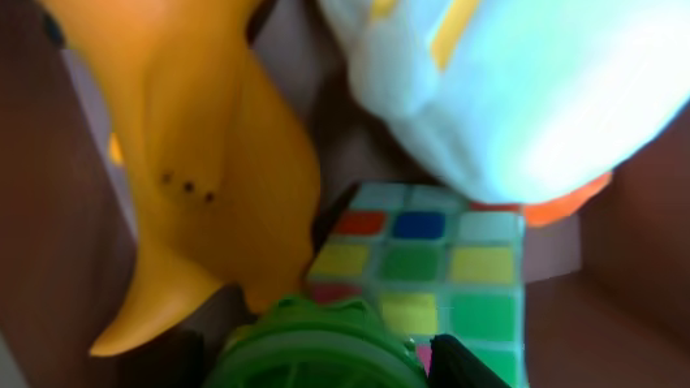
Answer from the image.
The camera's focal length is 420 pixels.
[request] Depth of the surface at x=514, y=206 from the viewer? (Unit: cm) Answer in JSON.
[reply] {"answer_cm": 13.3}
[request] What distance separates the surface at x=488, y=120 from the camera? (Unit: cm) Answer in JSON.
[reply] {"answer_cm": 10.6}
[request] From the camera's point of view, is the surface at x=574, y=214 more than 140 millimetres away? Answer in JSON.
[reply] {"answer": true}
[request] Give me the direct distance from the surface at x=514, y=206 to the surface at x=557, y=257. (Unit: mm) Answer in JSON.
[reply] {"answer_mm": 72}
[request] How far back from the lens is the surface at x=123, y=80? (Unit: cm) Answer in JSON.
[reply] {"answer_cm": 9.5}
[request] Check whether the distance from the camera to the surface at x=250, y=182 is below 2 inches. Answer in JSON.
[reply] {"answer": false}
